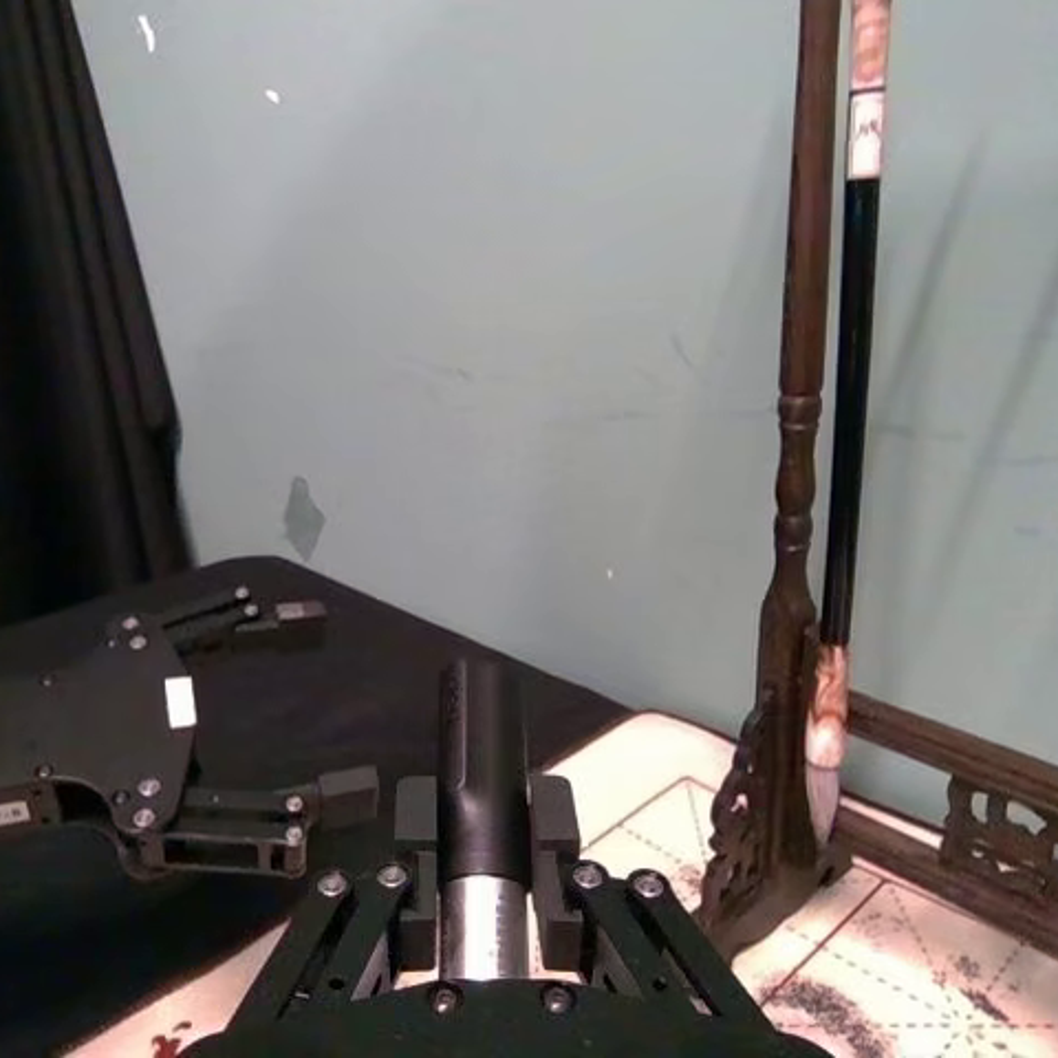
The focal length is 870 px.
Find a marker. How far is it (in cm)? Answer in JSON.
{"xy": [481, 730], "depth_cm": 16.5}
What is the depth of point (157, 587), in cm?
72.4
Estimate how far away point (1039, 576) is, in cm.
32.0
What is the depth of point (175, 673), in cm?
28.0
